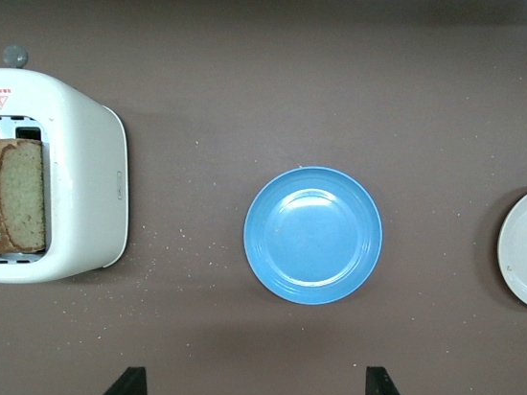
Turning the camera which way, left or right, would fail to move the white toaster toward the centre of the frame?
right
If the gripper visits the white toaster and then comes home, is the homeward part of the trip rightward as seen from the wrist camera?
yes
